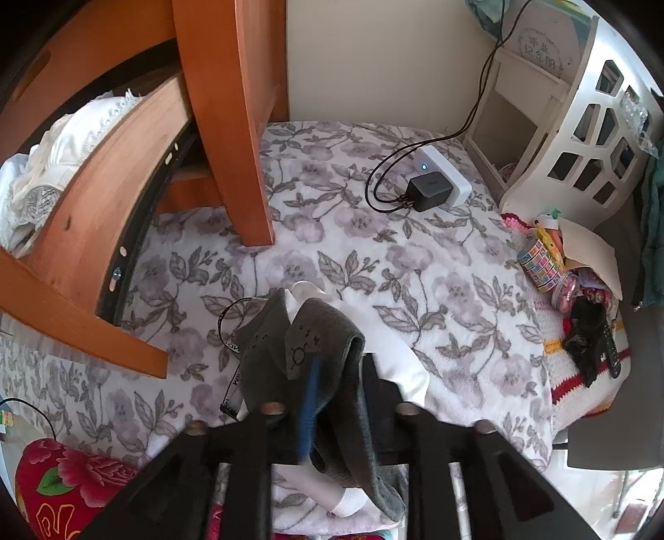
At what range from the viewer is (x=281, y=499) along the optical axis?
194mm

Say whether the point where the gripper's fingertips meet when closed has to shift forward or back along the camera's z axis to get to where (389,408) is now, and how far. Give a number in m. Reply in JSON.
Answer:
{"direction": "back", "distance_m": 0.050}

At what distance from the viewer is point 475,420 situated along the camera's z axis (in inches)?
9.37

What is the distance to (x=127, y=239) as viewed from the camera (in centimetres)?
10.7

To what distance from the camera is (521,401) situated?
0.25 metres

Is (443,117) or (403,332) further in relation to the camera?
(443,117)

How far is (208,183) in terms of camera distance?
224 mm

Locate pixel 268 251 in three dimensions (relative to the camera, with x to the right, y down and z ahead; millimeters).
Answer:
(-88, -50, 318)

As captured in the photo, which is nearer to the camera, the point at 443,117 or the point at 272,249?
the point at 272,249

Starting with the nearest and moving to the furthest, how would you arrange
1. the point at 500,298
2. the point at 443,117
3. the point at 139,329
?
the point at 139,329
the point at 500,298
the point at 443,117

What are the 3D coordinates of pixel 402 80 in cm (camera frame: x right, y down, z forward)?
(14.0, -44.8, 39.4)

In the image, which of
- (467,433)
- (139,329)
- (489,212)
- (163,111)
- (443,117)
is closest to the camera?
(467,433)

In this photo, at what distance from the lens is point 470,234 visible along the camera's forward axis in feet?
1.17

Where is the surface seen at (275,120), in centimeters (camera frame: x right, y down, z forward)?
(-14.1, -39.1, 47.9)

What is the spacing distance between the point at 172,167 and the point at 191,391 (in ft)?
0.75

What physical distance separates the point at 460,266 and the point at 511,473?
32.0 cm

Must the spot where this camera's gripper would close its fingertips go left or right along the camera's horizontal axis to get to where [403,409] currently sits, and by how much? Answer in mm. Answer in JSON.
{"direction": "right", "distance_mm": 21}

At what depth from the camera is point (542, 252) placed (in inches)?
11.87

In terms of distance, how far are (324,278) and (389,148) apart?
318 mm

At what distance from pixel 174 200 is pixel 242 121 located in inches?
5.12

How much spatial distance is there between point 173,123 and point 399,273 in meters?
0.29

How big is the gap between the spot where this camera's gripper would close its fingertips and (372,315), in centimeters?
16.6

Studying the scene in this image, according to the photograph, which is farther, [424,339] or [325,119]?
[325,119]

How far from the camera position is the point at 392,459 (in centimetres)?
6.4

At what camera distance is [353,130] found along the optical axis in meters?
0.46

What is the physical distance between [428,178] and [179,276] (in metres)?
0.39

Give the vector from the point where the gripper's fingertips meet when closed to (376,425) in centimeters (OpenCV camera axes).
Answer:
(1.2, 0.6, -5.6)
